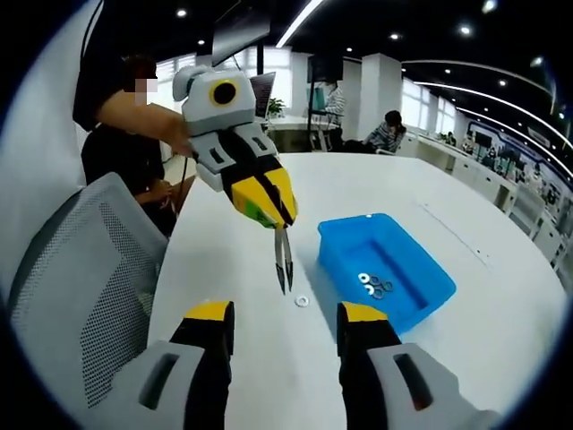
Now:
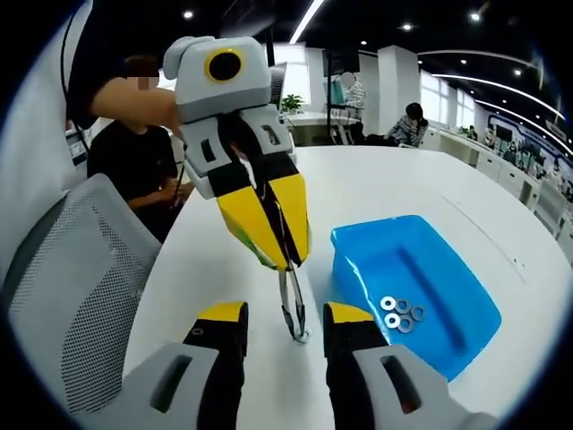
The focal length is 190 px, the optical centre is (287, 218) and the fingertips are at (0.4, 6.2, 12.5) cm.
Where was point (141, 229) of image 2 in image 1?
[149, 225]
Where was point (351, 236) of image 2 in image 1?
[333, 228]
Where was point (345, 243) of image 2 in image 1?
[328, 233]
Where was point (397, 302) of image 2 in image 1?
[370, 277]
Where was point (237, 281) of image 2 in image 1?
[231, 268]
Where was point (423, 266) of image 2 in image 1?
[392, 253]
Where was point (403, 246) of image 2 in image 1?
[374, 238]
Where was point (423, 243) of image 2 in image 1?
[391, 236]
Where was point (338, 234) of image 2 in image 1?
[323, 226]
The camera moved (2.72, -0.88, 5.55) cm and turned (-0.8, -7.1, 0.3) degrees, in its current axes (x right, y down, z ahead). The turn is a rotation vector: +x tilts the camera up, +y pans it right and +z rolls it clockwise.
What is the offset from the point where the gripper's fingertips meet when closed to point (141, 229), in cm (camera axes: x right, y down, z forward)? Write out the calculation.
In image 1: (149, 225)
Lens distortion: too large to triangulate
Depth by eye ≈ 22.3 cm
Right of the camera ≈ -22.1 cm
Down from the camera ≈ 1.6 cm
From the fingertips = (right, down, depth) − fingertips = (-22.1, 1.6, 22.3) − (0.4, 6.2, 12.5) = (-22.5, -4.6, 9.8) cm
Is that point where the fingertips would close? no
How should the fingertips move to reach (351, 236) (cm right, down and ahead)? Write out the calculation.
In image 1: (333, 228)
Lens distortion: small
Without the rotation = (333, 228) rotated by (0.8, 7.1, -0.3) degrees = (359, 225)
Parallax in y = 225 − 236 = -11 px
Pixels from centre = 225 − 218 = 7 px
Depth = (focal length × move down − pixels from centre × move ahead) / parallax = (190 × (-0.88) − 7 × 5.55) / (-11) = (-167.2 − 38.85) / (-11) = -206.05 / (-11) = 18.7 cm
Right of the camera ≈ 6.6 cm
Down from the camera ≈ 1.8 cm
From the fingertips = (right, down, depth) − fingertips = (6.6, 1.8, 18.7) − (0.4, 6.2, 12.5) = (6.2, -4.4, 6.2) cm
Is that point where the fingertips would close? no
